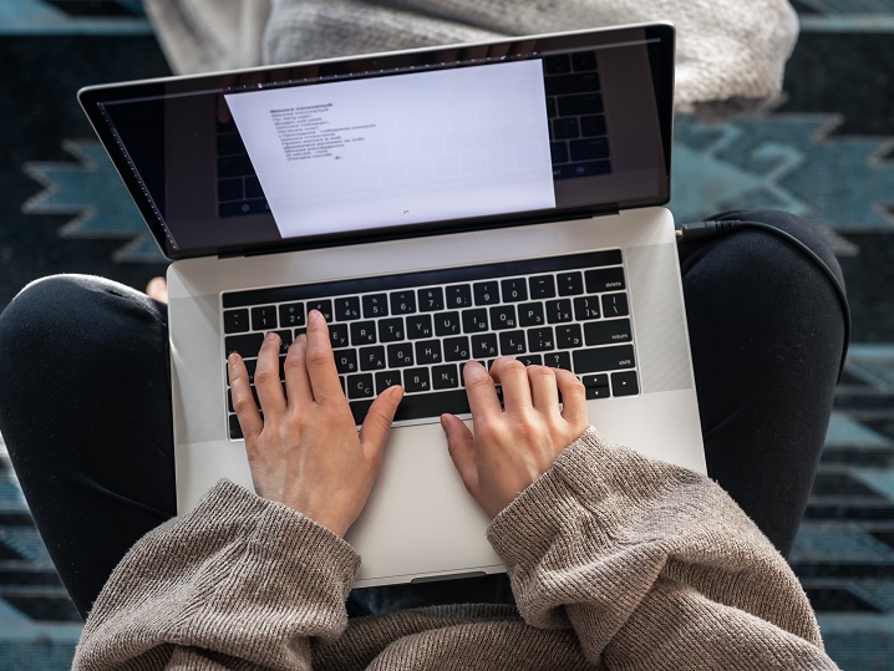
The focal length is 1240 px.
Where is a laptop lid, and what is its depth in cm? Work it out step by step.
Position in the image: (395, 141)
Endpoints: (120, 171), (670, 115)
Size in pixels = √((670 - 120)² + (171 - 115)²) = 553 px
Real size ≈ 34.6 cm
Distance = focal length × real size / size in pixels = 1240 × 34.6 / 553 = 77.6 cm
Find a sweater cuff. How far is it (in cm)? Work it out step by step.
Position in the image: (277, 535)
Endpoints: (199, 502), (356, 573)
Size in pixels = √((356 - 199)² + (573 - 502)²) = 172 px
Real size ≈ 11.0 cm
Distance = focal length × real size / size in pixels = 1240 × 11.0 / 172 = 79.3 cm
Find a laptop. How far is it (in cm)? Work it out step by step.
Position in the image: (420, 248)
Endpoints: (150, 227), (675, 268)
Size in pixels = √((675 - 150)² + (268 - 227)²) = 527 px
Real size ≈ 35.3 cm
Distance = focal length × real size / size in pixels = 1240 × 35.3 / 527 = 83.1 cm
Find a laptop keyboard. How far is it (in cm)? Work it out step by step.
Position in the image: (451, 326)
Endpoints: (225, 339), (630, 319)
Size in pixels = √((630 - 225)² + (339 - 319)²) = 405 px
Real size ≈ 27.7 cm
Distance = focal length × real size / size in pixels = 1240 × 27.7 / 405 = 84.8 cm
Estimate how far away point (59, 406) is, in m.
0.864
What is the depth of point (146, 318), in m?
0.875
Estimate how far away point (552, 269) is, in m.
0.848
